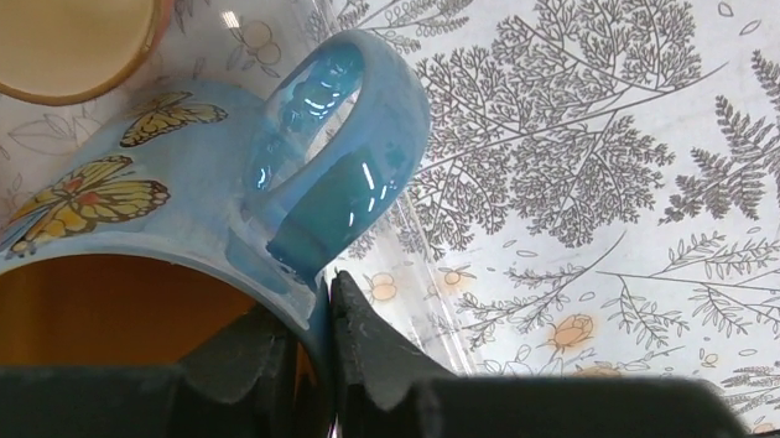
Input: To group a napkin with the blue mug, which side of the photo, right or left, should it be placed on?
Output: left
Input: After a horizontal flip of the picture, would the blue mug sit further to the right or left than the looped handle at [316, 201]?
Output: right
